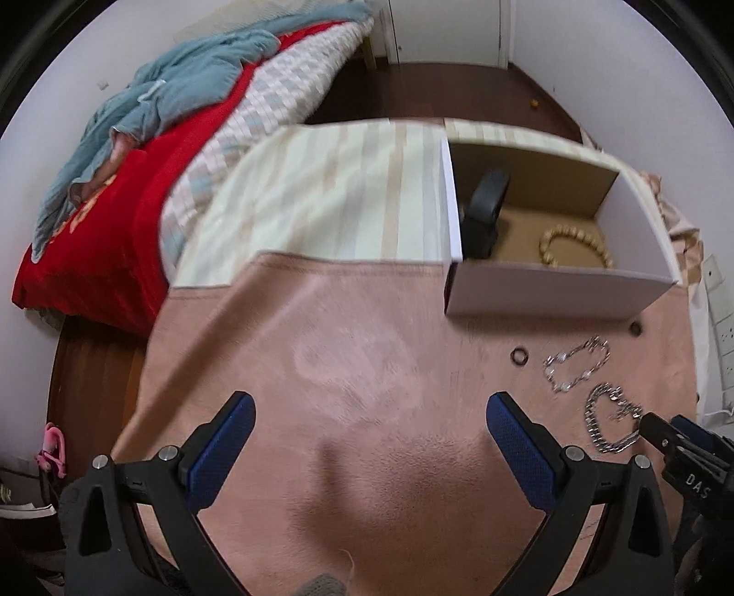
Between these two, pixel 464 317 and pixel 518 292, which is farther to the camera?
pixel 464 317

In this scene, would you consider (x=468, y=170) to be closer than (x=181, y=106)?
Yes

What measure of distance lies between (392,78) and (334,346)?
1.922 meters

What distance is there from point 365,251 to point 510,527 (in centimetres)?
24.0

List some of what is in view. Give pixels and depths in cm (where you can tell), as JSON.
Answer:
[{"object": "pink cloth", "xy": [367, 321], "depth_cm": 20.6}, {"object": "gold bead bracelet", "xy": [576, 245]}, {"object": "open white box", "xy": [551, 287], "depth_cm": 14.3}]

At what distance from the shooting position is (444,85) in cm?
122.5

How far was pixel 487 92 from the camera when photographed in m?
1.155

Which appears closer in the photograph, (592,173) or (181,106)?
(592,173)

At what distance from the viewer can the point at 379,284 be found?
21.7 cm

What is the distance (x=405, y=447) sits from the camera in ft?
0.544

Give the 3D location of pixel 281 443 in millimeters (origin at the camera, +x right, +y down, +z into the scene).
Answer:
(-62, 93, 177)

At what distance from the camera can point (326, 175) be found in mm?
273

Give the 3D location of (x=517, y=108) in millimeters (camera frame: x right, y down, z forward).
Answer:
(791, -1081, 1053)

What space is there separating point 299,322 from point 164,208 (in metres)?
0.251

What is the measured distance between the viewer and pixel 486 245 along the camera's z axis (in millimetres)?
197

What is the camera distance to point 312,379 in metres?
0.194

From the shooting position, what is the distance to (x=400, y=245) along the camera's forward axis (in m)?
0.229

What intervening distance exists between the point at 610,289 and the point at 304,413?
0.740ft
